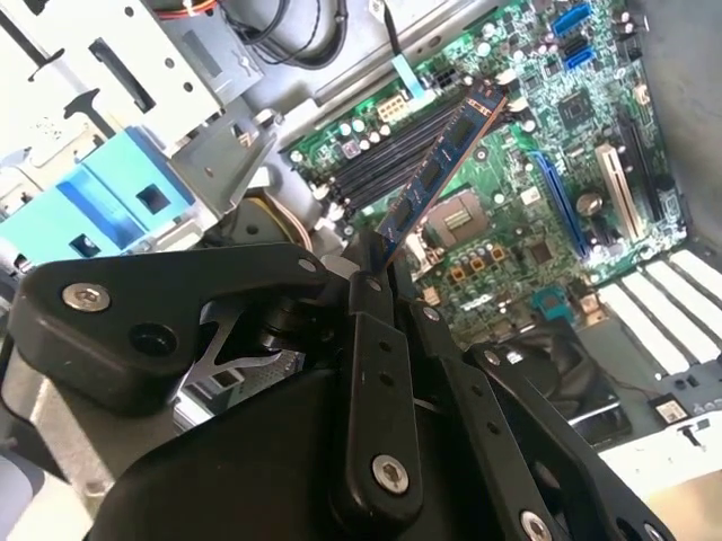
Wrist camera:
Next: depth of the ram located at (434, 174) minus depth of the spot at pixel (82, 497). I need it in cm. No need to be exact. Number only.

8

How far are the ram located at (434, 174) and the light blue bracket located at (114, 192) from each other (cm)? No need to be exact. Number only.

14

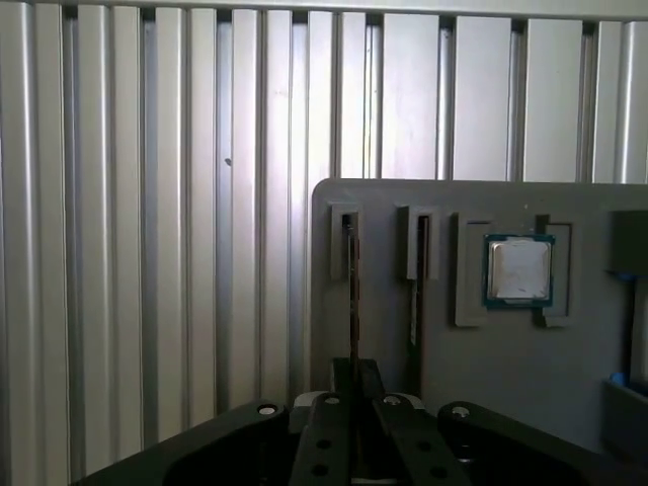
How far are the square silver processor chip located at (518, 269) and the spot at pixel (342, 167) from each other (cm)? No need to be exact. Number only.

10

